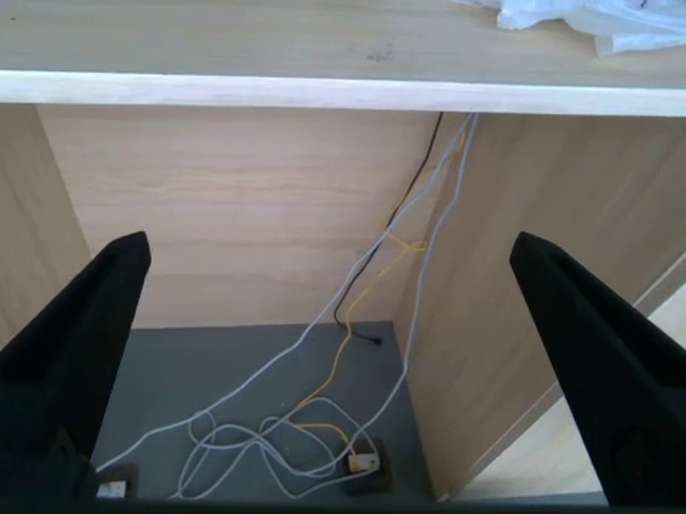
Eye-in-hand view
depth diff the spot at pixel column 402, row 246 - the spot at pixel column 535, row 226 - 376 millimetres
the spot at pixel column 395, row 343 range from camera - 1258 millimetres
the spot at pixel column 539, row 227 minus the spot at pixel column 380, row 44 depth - 398 millimetres
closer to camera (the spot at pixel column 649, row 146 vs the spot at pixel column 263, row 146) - The spot at pixel column 649, row 146
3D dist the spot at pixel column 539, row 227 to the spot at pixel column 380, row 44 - 480 millimetres
